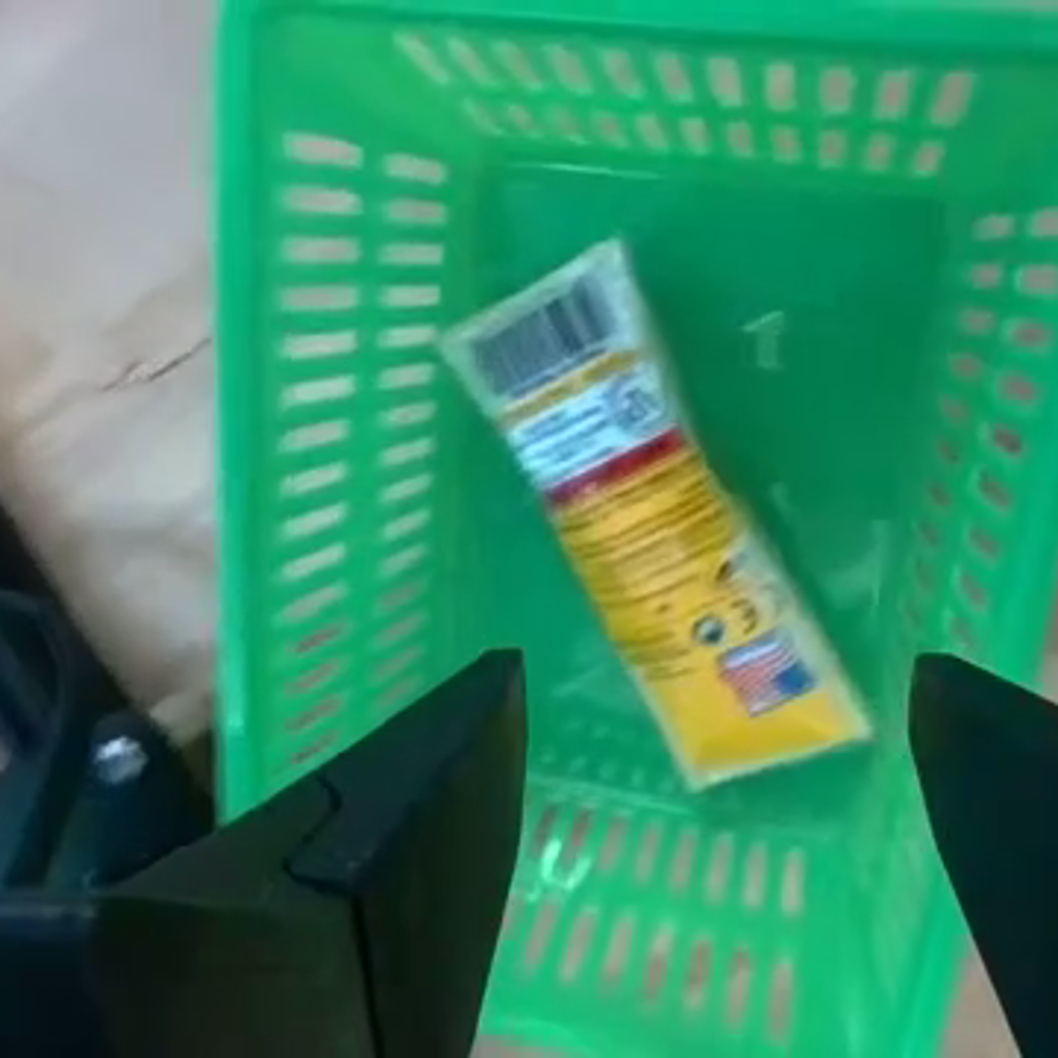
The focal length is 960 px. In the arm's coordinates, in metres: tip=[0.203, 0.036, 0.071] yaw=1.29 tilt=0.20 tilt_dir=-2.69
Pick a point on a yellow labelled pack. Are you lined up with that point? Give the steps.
Yellow labelled pack: at (650, 515)
Where the gripper would land: (730, 589)
Offset right in the picture ≈ -0.014 m
Offset up in the picture ≈ 0.012 m
Picture right, in the arm's axes = (cos(yaw), sin(yaw)) = (cos(1.29), sin(1.29)) = (0.277, 0.961)
Picture up, in the arm's axes = (-sin(yaw), cos(yaw)) = (-0.961, 0.277)
Move = offset right · picture right + offset up · picture up = -0.014 · (0.277, 0.961) + 0.012 · (-0.961, 0.277) = (-0.015, -0.010) m
Target = tip + move = (0.203, 0.036) + (-0.015, -0.010) = (0.188, 0.026) m
Length of the move = √((-0.015)² + (-0.010)²) = 0.018 m
Lined up (within 0.02 m)? 0.018 < 0.02, so yes
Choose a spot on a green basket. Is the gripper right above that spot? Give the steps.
Green basket: at (680, 177)
Where the gripper would land: (730, 589)
Offset right in the picture ≈ -0.010 m
Offset up in the picture ≈ 0.068 m
Picture right, in the arm's axes = (cos(yaw), sin(yaw)) = (cos(1.29), sin(1.29)) = (0.277, 0.961)
Picture up, in the arm's axes = (-sin(yaw), cos(yaw)) = (-0.961, 0.277)
Move = offset right · picture right + offset up · picture up = -0.010 · (0.277, 0.961) + 0.068 · (-0.961, 0.277) = (-0.068, 0.009) m
Target = tip + move = (0.203, 0.036) + (-0.068, 0.009) = (0.135, 0.045) m
Length of the move = √((-0.068)² + 0.009²) = 0.069 m
Lined up (within 0.02 m)? 0.069 ≥ 0.02, so no
